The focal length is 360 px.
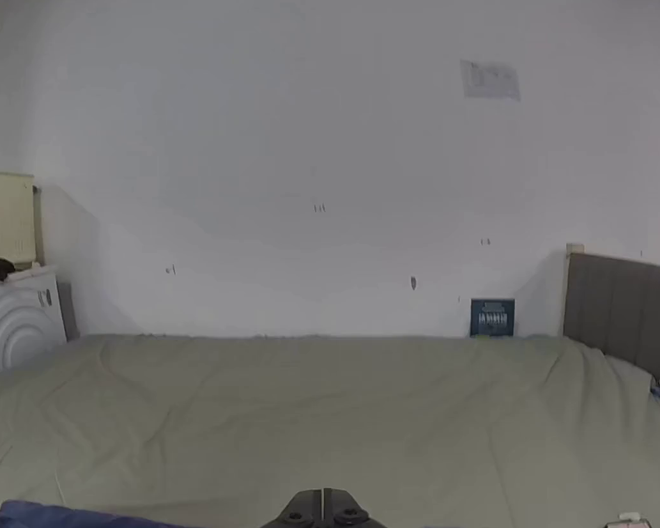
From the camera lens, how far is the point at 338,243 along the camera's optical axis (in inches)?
53.24

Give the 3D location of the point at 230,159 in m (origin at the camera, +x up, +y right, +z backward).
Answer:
(0.424, -0.386, -1.383)

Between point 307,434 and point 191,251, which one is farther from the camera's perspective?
point 191,251

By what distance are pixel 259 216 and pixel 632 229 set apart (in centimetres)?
152.7

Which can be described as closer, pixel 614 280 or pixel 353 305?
pixel 614 280

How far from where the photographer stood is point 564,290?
1236 millimetres

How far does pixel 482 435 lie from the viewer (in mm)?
549

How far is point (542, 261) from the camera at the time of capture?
125.3 centimetres

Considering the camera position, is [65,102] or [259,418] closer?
[259,418]

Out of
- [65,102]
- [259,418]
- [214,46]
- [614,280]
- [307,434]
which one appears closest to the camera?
[307,434]

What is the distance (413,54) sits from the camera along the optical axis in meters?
1.26

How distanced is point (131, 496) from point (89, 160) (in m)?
1.62

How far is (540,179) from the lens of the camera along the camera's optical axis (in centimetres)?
123.4

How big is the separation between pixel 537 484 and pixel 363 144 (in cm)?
119.4

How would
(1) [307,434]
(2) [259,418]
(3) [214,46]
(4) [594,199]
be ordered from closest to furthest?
(1) [307,434] < (2) [259,418] < (4) [594,199] < (3) [214,46]

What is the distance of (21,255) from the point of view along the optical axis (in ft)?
4.47

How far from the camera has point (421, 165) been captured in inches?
50.98

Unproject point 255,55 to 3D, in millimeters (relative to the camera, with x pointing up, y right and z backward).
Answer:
(868, -289, -1338)

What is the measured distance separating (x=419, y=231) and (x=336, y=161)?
1.301 ft

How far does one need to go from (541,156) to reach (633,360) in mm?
835

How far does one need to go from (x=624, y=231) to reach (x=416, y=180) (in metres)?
0.90

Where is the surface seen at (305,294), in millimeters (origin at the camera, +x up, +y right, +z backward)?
(-114, -92, -1379)

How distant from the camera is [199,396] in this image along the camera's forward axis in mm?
748
